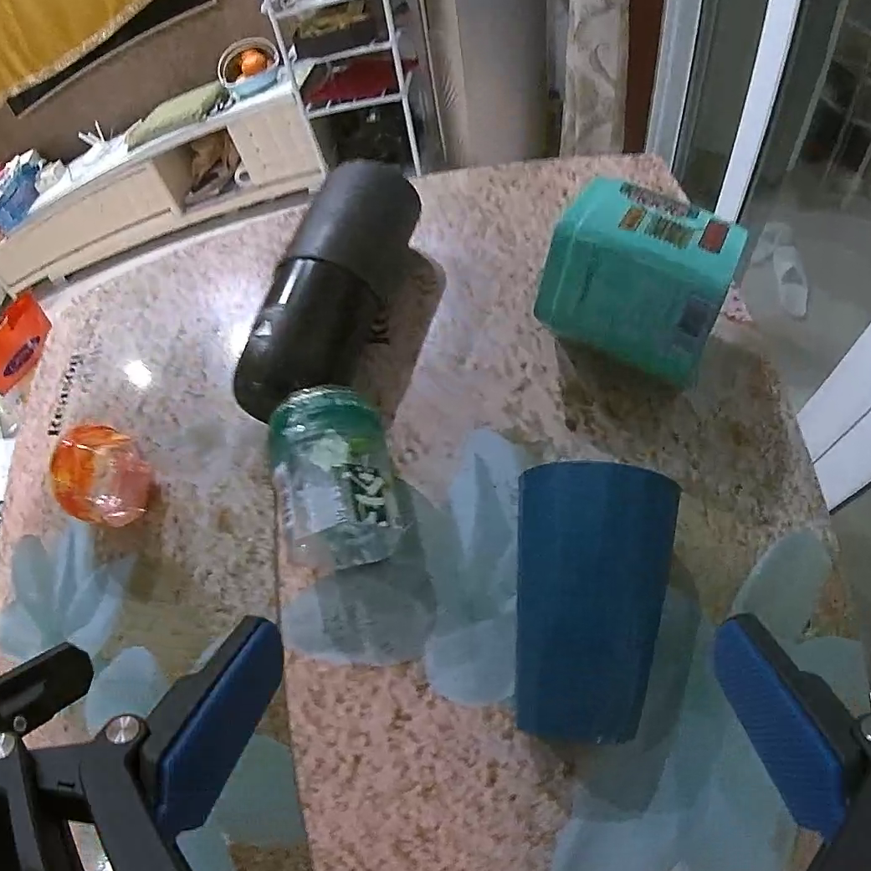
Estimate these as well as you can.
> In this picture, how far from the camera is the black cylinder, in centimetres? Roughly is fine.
27 cm.
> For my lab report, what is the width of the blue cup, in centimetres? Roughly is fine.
6 cm.
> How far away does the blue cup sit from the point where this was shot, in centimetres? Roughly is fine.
20 cm.
